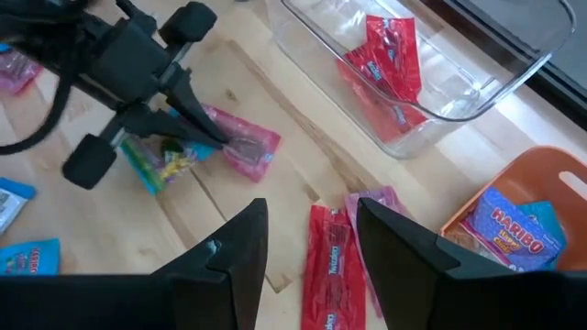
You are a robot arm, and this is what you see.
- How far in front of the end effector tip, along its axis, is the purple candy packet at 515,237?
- 117 millimeters
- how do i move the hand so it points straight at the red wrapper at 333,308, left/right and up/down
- Right by 24 millimeters, down by 150 millimeters
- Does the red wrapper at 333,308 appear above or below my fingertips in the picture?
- Below
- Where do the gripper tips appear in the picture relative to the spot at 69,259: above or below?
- Above
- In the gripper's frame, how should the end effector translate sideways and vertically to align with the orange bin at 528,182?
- Right by 213 millimeters, down by 60 millimeters
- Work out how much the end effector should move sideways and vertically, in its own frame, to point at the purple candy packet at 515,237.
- Right by 177 millimeters, down by 90 millimeters
